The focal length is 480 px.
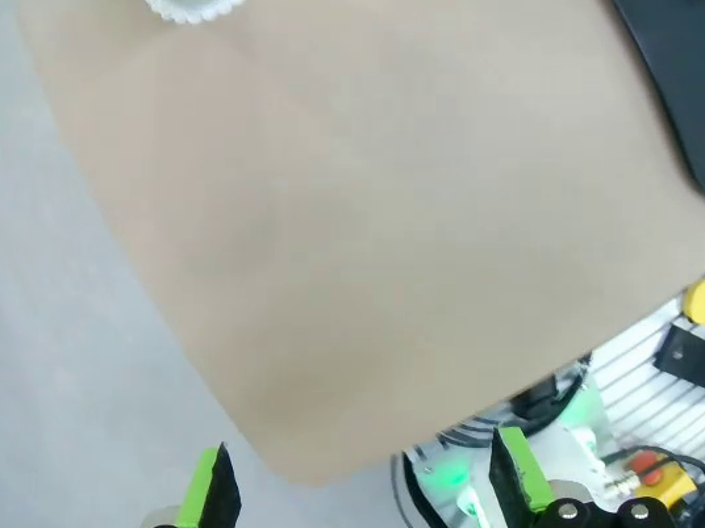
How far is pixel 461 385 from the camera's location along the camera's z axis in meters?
0.349

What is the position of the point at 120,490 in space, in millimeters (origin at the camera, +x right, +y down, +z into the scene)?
(-669, 635, 1143)

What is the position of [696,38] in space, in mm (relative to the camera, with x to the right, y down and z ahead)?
(301, -207, 310)

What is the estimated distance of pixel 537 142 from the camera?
32.2cm

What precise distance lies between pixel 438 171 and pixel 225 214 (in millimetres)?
149

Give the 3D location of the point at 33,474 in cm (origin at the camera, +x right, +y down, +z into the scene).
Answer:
(-98.0, 62.2, 112.2)

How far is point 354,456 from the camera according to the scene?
1.159 feet

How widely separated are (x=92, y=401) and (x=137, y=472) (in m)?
0.234

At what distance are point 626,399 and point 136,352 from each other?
1.046 m

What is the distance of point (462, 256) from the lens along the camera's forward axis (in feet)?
1.091

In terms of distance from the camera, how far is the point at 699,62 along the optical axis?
0.314m

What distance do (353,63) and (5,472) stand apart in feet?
5.144

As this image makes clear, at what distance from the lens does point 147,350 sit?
1.081 m

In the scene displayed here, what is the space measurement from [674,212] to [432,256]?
215 mm

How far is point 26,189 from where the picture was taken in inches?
39.22

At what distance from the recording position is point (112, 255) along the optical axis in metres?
1.038

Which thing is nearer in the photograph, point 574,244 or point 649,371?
point 574,244

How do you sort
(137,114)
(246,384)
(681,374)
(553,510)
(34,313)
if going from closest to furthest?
(553,510), (137,114), (246,384), (681,374), (34,313)

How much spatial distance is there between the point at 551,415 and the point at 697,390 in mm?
272

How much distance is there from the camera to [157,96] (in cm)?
30.1

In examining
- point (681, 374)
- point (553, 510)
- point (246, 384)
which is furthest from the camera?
point (681, 374)

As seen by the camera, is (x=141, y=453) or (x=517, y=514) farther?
(x=141, y=453)
